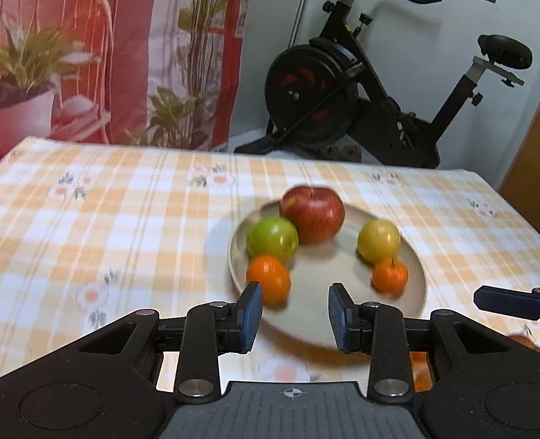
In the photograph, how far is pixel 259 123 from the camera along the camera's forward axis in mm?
1713

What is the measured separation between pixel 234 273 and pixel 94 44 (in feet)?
1.804

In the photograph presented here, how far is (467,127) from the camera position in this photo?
1220 millimetres

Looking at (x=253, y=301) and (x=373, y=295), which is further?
(x=373, y=295)

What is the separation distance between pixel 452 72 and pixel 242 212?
127.8 centimetres

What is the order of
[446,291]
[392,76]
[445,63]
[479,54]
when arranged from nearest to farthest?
[446,291]
[479,54]
[445,63]
[392,76]

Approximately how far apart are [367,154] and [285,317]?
4.463 ft

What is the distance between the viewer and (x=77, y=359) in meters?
0.065

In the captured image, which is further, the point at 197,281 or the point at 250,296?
the point at 197,281

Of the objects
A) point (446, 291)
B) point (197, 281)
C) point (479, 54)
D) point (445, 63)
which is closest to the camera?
point (197, 281)

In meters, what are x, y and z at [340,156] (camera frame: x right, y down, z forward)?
(0.332, -0.300, 1.541)

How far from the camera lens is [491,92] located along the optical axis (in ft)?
3.562

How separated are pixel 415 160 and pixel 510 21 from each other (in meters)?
0.759

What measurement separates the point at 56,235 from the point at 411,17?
4.965ft

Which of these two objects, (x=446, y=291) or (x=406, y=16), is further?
(x=406, y=16)

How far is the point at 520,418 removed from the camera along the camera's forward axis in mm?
40

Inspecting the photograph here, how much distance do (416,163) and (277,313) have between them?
1149mm

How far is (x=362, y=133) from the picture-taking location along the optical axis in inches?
51.72

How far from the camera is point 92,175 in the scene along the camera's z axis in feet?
1.305

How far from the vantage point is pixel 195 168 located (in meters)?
0.445

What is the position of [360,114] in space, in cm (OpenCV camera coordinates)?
(36.9, -43.0, 127.9)

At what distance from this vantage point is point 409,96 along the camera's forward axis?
1337 millimetres

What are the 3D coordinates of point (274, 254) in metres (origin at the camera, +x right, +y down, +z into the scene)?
(0.004, 0.031, 0.294)
